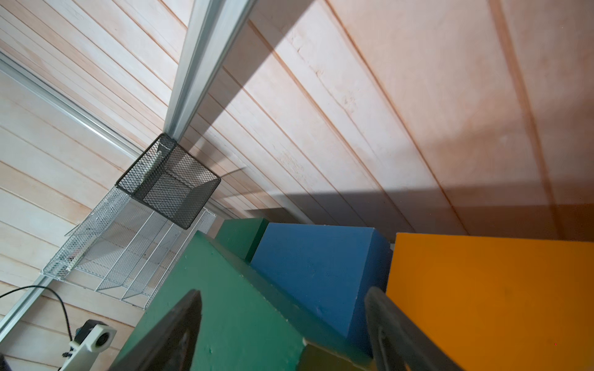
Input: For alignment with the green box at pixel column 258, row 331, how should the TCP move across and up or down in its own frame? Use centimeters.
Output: left: 2.3 cm, down: 8.6 cm
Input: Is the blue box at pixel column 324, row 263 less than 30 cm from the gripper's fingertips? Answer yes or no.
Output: yes
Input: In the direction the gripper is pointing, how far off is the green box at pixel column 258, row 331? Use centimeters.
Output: 3.7 cm
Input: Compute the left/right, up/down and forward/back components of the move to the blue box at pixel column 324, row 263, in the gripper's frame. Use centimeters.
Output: right: 5.1 cm, down: 13.0 cm, forward: 14.5 cm
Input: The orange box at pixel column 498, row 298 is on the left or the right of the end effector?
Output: right
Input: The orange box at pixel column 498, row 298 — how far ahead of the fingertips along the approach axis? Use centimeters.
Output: 3.8 cm
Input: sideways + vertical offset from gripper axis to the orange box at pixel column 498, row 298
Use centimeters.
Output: right: 15.1 cm, down: 4.7 cm
